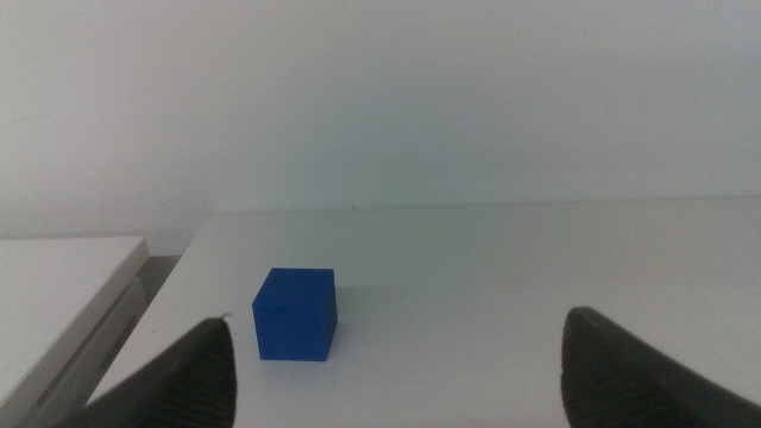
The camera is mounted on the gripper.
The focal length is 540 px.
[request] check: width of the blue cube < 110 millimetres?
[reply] yes
